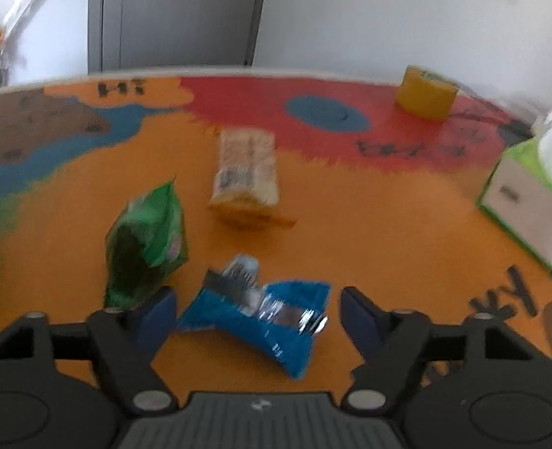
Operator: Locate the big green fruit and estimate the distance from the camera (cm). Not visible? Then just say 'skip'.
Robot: skip
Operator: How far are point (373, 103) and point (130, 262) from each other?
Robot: around 37.9 centimeters
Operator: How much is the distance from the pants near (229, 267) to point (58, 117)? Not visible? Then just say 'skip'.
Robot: skip
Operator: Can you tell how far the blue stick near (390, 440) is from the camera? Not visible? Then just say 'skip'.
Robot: skip
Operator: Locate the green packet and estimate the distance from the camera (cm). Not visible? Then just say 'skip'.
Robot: (146, 242), 14.3 centimeters
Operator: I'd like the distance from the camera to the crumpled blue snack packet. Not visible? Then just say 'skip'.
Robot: around 14.0 centimeters
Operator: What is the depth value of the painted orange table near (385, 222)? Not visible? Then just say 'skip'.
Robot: around 25.0 centimeters
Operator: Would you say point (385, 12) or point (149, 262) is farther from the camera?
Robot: point (385, 12)
